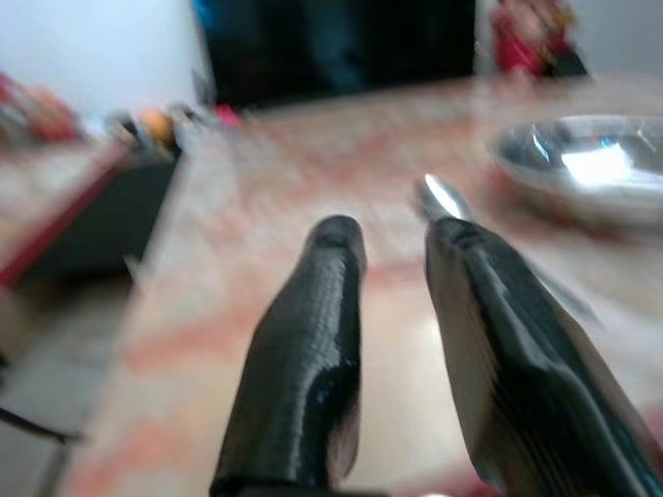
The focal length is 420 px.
Query: Which of these is closer to the viewer: point <41, 236> or point <351, 452>?
Result: point <351, 452>
Query: How far is point <204, 241> from where the picture was taken in mm? A rough figure will do.
Result: 398 mm
Query: Could you estimate how far point <408, 220> is from the camera in mm? A rough figure will do.
Result: 378 mm
Query: If I'm looking through this camera, how far away is point <189, 285> in mm? A rough figure will do.
Result: 328 mm
Query: Is point <503, 227> more than 210 mm from where the picture was taken?
Result: yes
Query: Need depth of point <160, 309> from the camera. [mm] A rough figure will do.
Result: 302 mm
Query: How far does point <503, 227> sit from point <204, 241> in mm? A rough figure will do.
Result: 269 mm
